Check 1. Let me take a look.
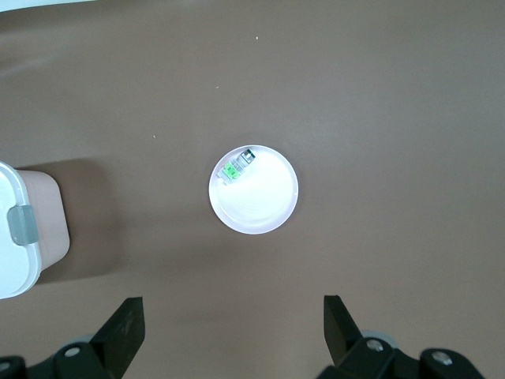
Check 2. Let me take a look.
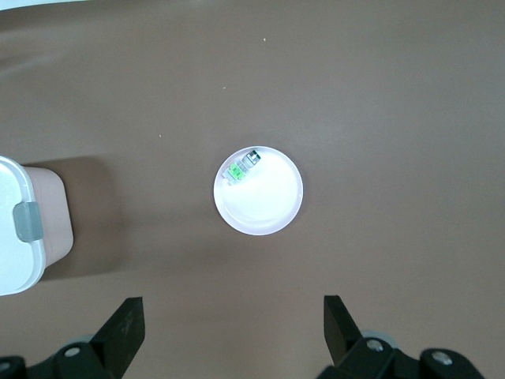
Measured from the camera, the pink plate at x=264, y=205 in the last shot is 646 mm away.
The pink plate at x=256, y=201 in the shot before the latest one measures 185 mm across.
